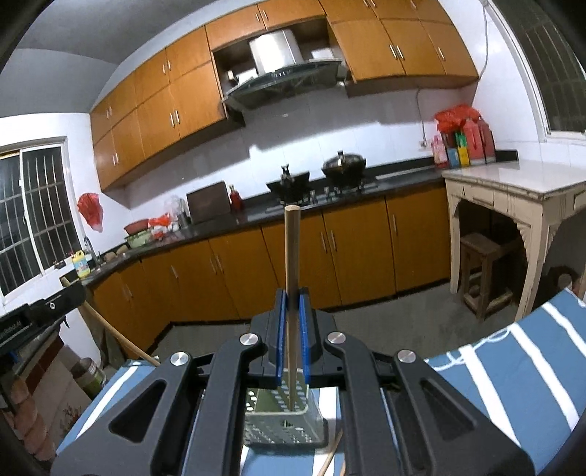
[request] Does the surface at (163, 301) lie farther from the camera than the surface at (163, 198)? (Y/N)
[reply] N
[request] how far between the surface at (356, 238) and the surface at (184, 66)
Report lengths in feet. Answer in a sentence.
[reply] The distance is about 6.1 ft.
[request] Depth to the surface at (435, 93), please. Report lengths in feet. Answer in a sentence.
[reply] It's roughly 4.6 ft from the lens.
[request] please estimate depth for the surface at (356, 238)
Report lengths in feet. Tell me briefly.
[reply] Roughly 4.3 ft.
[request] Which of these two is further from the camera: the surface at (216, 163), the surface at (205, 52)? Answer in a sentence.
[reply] I think the surface at (216, 163).
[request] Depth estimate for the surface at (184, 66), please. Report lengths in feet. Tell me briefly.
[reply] 4.1 ft.
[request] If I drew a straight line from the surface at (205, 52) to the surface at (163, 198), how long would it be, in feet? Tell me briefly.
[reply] About 4.8 ft, straight-line.
